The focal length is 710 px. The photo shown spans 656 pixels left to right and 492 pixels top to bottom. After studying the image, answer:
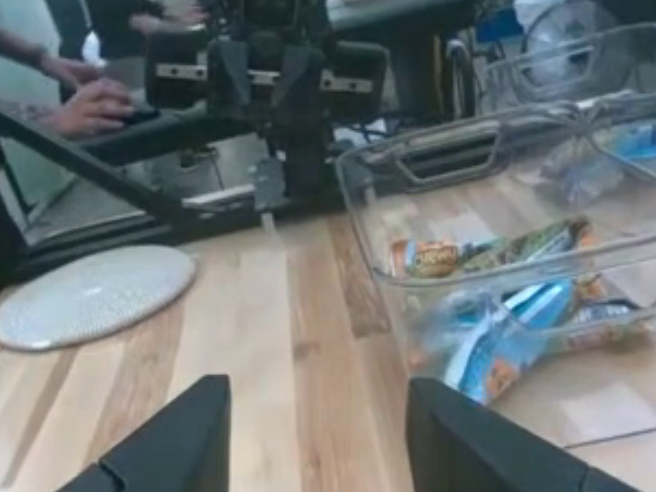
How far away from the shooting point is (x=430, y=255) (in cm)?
51.0

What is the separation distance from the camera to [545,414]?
367mm

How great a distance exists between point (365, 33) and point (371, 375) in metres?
0.84

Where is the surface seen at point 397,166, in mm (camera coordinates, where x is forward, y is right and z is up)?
(778, 72, 84)

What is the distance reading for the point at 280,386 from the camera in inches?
17.55

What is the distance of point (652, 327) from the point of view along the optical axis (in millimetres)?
412

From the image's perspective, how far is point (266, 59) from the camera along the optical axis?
56.0 cm

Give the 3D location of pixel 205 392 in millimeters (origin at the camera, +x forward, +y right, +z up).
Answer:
(96, -17, -20)

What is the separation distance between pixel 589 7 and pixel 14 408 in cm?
416.8

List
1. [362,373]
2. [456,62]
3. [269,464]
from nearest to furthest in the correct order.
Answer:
[269,464] → [362,373] → [456,62]

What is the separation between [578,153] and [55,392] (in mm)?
466

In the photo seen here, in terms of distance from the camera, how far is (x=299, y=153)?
2.376ft

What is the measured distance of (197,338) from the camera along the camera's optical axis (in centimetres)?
53.3

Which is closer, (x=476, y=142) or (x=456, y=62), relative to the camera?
(x=476, y=142)

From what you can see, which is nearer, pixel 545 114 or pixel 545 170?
pixel 545 170

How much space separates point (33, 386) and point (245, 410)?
7.51 inches

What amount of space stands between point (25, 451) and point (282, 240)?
0.33 meters

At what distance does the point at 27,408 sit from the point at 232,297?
19.0cm

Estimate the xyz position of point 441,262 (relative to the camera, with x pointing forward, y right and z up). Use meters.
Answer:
(0.499, 0.076, -0.012)

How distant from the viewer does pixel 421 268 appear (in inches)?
19.93

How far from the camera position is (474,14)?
47.40 inches

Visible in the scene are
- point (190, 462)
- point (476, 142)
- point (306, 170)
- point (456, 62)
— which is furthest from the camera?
point (456, 62)
